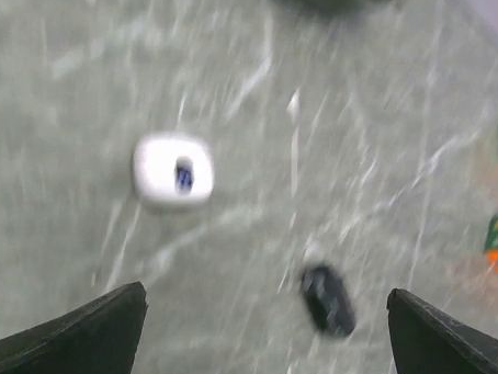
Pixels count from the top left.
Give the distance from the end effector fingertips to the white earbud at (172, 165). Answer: 15.5 centimetres.
